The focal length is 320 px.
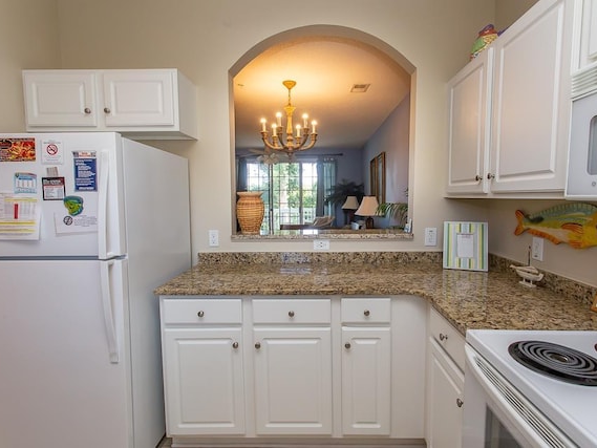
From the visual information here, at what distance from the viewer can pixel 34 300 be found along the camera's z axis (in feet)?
4.83

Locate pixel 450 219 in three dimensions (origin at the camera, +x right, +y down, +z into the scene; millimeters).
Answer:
(1019, -28, 2079)

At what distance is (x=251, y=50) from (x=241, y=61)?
9 centimetres

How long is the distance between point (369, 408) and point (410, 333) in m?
0.45

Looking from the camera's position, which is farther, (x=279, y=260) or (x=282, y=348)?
(x=279, y=260)

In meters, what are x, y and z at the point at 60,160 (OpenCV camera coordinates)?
(-1.01, -0.27, 1.41)

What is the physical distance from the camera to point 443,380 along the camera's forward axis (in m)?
1.37

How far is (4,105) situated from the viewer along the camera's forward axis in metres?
1.82

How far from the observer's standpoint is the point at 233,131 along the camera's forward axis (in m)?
2.25

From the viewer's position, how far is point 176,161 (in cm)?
198

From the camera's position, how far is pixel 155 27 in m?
2.11

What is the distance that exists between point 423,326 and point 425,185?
945 mm

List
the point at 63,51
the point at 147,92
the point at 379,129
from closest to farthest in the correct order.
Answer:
the point at 147,92 → the point at 63,51 → the point at 379,129

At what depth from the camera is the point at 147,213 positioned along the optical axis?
165 cm

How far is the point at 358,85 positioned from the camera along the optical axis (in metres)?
3.74

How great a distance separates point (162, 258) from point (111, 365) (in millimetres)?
556

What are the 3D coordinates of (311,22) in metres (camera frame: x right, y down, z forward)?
(0.09, -1.30, 2.05)

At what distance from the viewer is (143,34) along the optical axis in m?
2.12

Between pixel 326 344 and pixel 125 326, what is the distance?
955mm

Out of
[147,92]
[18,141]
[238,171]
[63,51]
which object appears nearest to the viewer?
[18,141]

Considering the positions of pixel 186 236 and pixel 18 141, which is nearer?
pixel 18 141

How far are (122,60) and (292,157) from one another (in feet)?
8.33
